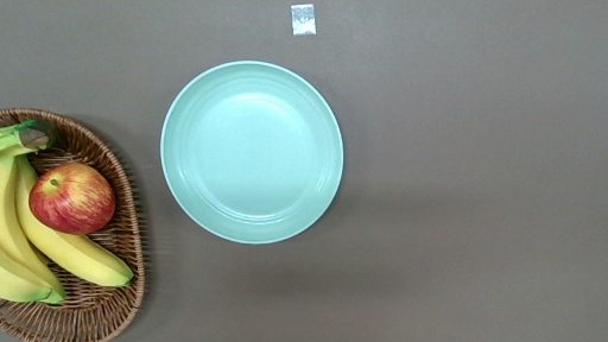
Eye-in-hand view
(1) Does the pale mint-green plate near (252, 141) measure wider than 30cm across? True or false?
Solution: false
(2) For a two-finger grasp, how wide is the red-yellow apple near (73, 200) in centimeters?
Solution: 7.7cm
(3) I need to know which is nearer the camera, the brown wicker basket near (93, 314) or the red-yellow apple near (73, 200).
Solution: the red-yellow apple
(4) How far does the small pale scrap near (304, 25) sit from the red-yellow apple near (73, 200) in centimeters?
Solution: 29.8cm
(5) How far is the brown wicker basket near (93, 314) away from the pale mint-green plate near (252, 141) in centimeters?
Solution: 29.0cm
